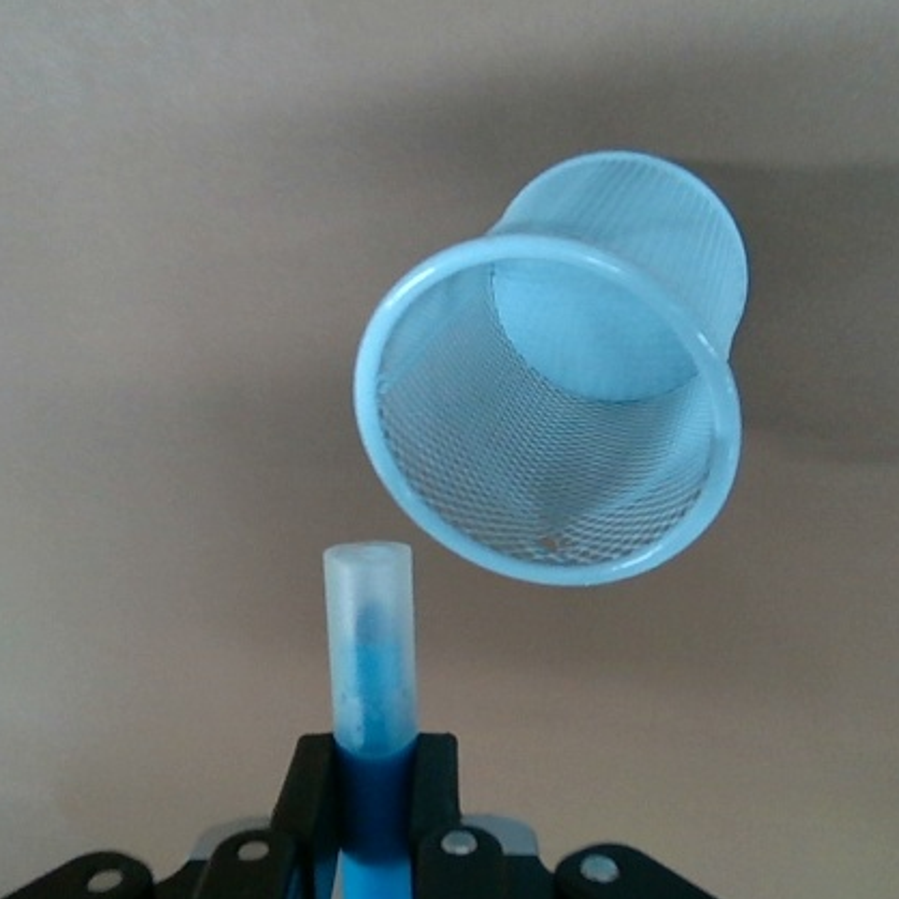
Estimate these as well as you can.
What's the z-distance of the blue marker near (370,618) from the camera?
144 millimeters

How wide should I open the fingers to get around the blue cup?
85 millimeters

how far the blue marker near (370,618) from the blue cup near (547,409)
149 millimeters

Please tell me the depth of the blue cup as seen from the camera.
277 millimeters

